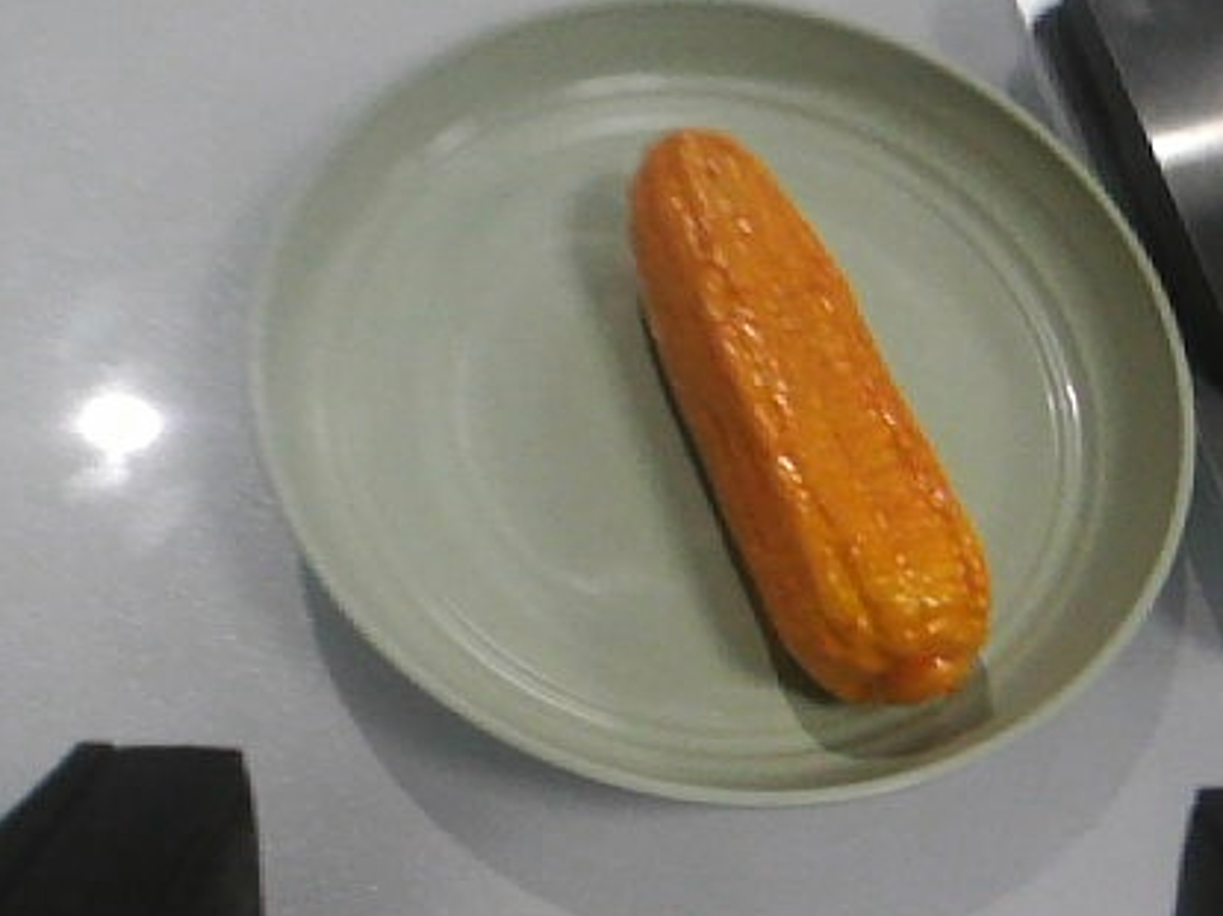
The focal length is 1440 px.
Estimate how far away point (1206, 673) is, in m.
0.320
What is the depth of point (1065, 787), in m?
0.302
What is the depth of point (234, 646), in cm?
28.0
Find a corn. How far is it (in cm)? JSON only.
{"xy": [853, 531], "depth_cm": 26.4}
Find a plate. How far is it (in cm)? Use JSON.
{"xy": [484, 478], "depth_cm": 29.7}
